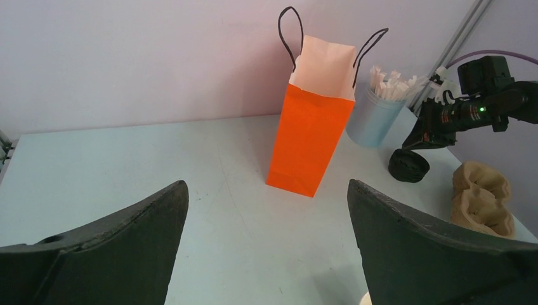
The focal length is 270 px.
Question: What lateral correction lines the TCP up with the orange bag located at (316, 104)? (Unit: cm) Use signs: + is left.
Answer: -7.7

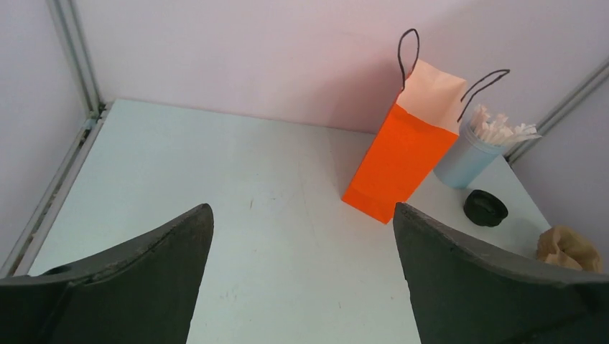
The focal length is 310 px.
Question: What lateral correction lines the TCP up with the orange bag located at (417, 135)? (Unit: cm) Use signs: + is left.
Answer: -18.3

